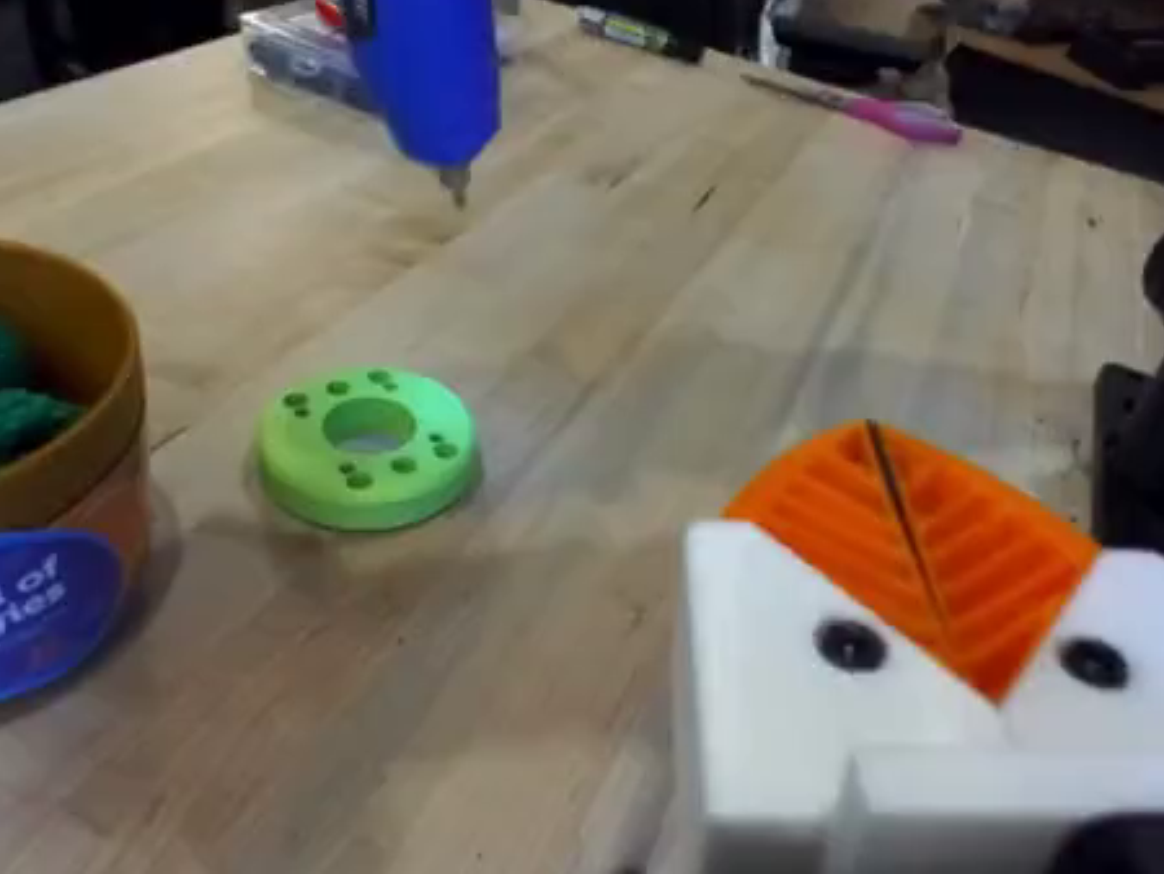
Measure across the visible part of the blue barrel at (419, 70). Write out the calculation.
Actual size ≈ 4.3 cm
Edges: (357, 76), (498, 63)
Apparent size = √((498 - 357)² + (76 - 63)²) = 142 px
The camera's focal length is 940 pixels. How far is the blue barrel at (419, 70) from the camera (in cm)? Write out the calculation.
Distance = focal length · actual size / apparent size = 940 · 4.3 / 142 = 28.5 cm
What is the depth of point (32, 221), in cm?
50.8
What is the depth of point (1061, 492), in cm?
47.2
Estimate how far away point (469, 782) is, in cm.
29.8
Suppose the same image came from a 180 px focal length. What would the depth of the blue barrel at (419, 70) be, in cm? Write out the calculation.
Distance = focal length · actual size / apparent size = 180 · 4.3 / 142 = 5.5 cm
